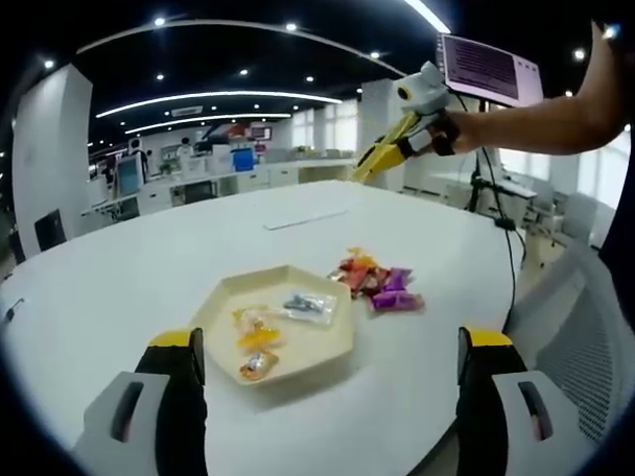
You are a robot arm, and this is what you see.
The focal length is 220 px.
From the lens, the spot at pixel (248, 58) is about 3.023 m away.
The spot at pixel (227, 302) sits 0.308 m from the camera.
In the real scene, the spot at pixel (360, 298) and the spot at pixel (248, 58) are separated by 4.647 m, point to point.
